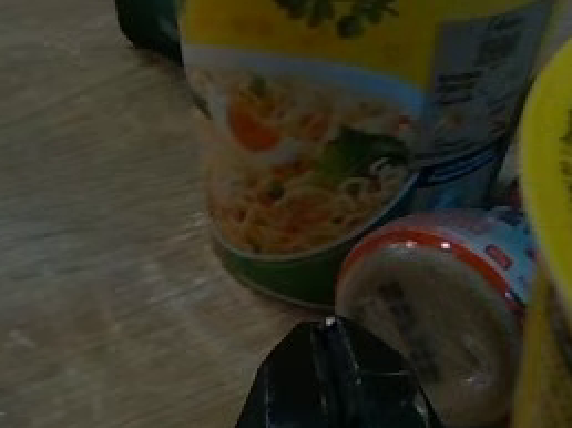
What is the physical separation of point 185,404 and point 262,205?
47 mm

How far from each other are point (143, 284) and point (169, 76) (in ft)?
0.349

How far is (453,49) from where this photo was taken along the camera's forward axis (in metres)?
0.166

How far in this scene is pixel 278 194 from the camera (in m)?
0.193

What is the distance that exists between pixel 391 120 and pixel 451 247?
2.8 centimetres

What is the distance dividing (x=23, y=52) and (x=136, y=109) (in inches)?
2.37

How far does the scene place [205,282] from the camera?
8.66 inches

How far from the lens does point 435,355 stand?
173mm

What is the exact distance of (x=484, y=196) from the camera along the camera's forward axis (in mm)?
205

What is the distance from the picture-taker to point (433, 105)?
0.570ft

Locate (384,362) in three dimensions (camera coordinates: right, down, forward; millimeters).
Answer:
(10, 16, 92)

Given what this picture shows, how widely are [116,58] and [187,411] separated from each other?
0.535 ft

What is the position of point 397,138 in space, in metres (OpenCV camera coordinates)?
(0.023, -0.015, 0.178)

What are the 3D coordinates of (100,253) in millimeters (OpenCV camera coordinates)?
(-48, 10, 227)

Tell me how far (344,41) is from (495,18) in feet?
0.092

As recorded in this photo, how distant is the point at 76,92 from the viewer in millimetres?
293

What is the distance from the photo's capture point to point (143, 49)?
0.318 m

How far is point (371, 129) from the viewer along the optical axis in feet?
0.579
